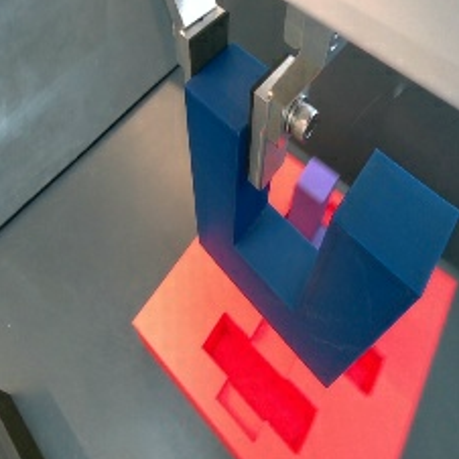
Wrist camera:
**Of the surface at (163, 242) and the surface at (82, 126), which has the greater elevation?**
The surface at (82, 126) is higher.

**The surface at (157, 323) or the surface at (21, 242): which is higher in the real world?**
The surface at (157, 323) is higher.

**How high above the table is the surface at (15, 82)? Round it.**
It's 8 centimeters up.

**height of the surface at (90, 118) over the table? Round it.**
Its height is 2 centimeters.

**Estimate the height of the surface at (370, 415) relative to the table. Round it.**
Its height is 6 centimeters.

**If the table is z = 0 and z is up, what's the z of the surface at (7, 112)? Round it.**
It's 6 centimeters up.

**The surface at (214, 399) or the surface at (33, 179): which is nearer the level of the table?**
It's the surface at (33, 179).

